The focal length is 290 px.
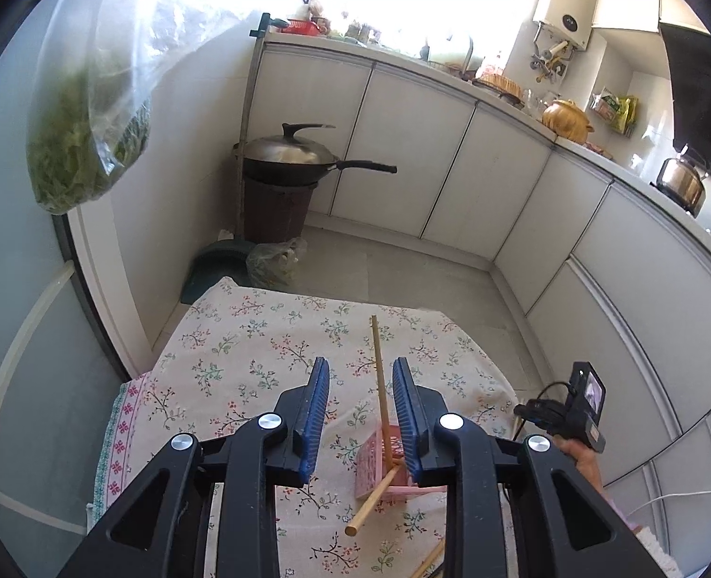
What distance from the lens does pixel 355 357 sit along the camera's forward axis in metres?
0.449

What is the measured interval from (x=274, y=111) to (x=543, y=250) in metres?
1.159

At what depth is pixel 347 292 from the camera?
100.9 centimetres

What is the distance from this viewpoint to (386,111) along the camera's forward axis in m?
0.912

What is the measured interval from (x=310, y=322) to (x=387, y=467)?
277mm

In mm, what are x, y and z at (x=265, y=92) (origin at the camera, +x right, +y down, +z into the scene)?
(-330, -713, 848)

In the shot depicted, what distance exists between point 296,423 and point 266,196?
2.837ft

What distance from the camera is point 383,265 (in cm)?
119.2

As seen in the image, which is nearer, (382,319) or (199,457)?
(199,457)

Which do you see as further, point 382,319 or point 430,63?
point 430,63

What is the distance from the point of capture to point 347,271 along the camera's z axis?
3.596 feet

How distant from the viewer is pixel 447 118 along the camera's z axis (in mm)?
915

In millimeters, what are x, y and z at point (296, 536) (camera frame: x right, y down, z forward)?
(-68, 273, 232)

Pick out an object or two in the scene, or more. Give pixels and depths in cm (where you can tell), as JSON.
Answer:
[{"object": "lidded wok", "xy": [287, 156], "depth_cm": 75.4}, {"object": "white cabinets", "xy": [410, 151], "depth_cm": 101.2}, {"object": "pink basket", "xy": [370, 464]}]

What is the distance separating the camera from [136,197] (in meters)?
0.428

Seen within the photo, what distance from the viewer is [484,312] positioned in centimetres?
112.7

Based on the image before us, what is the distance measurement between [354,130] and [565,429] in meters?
1.066

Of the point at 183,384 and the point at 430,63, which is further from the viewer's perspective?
the point at 430,63
